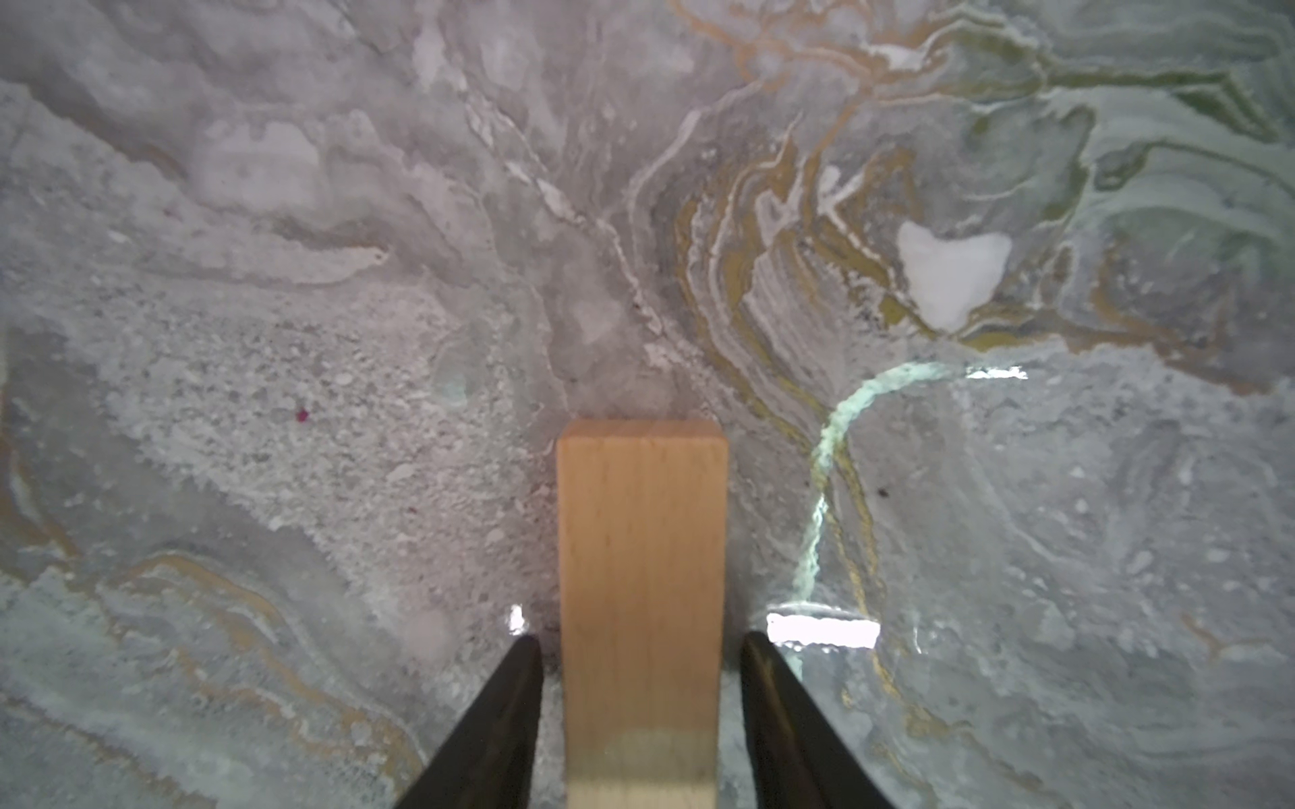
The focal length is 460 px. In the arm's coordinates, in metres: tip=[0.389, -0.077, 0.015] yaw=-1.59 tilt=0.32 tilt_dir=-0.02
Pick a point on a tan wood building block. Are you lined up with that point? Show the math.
Tan wood building block: at (640, 560)
Going straight down, the gripper lands at: (643, 654)
Gap right in the image: about 0.000 m
Gap up in the image: about 0.026 m
Image right, in the arm's axes = (cos(yaw), sin(yaw)) = (cos(-1.59), sin(-1.59)) = (-0.019, -1.000)
Image up, in the arm's axes = (-sin(yaw), cos(yaw)) = (1.000, -0.019)
Move = gap right * image right + gap up * image up = 0.000 * (-0.019, -1.000) + 0.026 * (1.000, -0.019) = (0.026, 0.000) m
Target = tip + move = (0.389, -0.077) + (0.026, 0.000) = (0.415, -0.077) m
Distance to move = sqrt(0.026^2 + 0.000^2) = 0.026 m
Lined up (within 0.02 m)? 0.026 >= 0.02, so no
